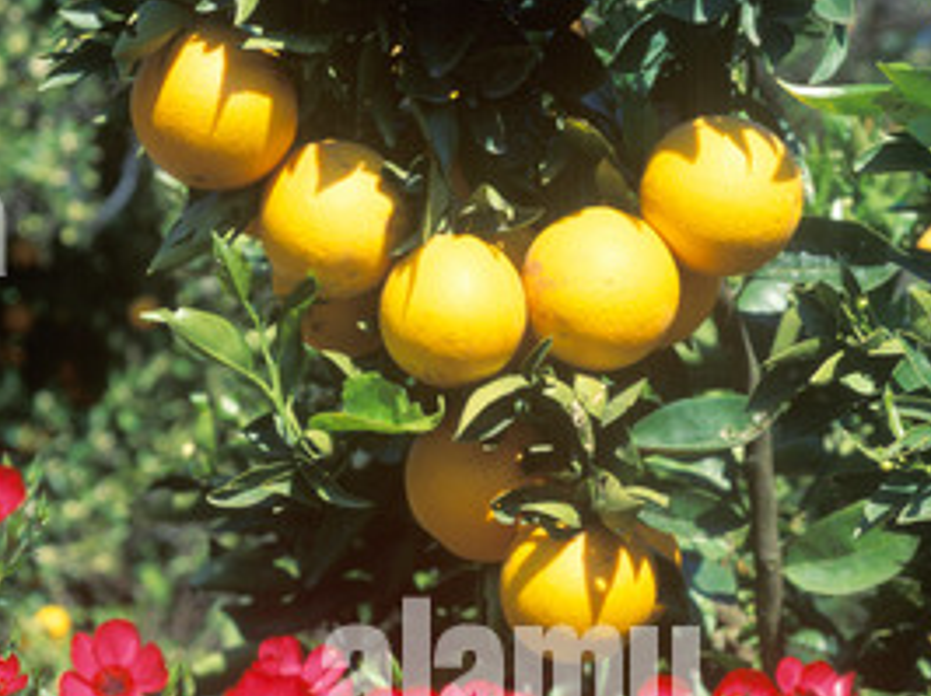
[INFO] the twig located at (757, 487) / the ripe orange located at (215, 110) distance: 1.1 feet
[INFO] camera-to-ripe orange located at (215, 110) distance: 3.9 feet
